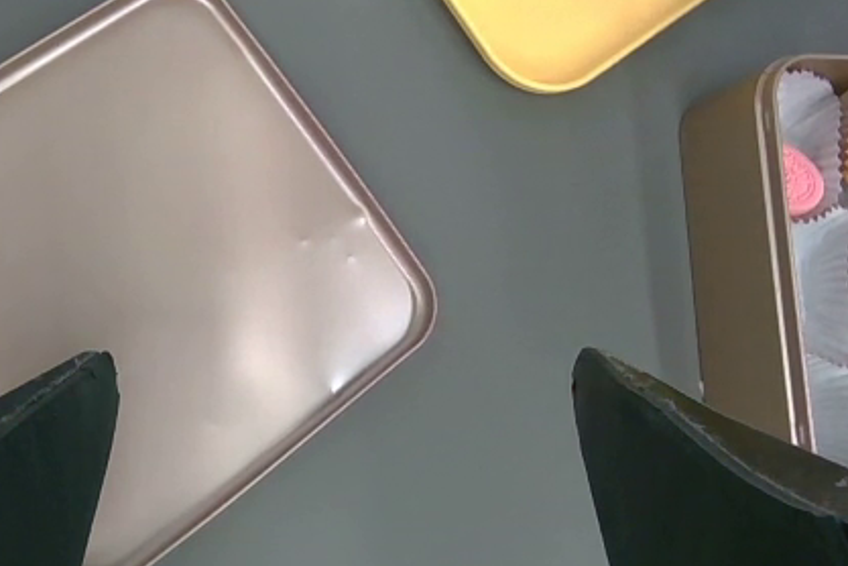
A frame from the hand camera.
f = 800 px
Suppose someone pokes the pink cookie so it slides right in the picture; does it go away from the centre or toward the centre of the frame?
Answer: Away from the centre.
If the image centre were the origin and the x-axis pointed right, would the pink cookie's x value be negative or positive?
Answer: Positive.
